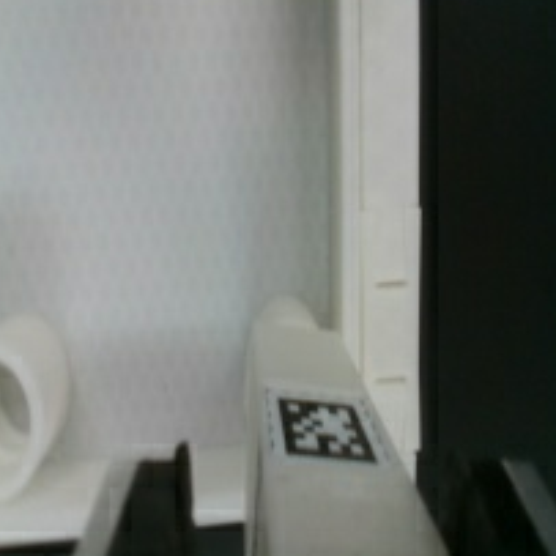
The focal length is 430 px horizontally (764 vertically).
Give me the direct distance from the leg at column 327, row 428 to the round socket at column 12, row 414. Roughly 14.1 cm
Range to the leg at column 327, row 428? Roughly 9.5 cm
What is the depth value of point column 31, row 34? Roughly 16.4 cm
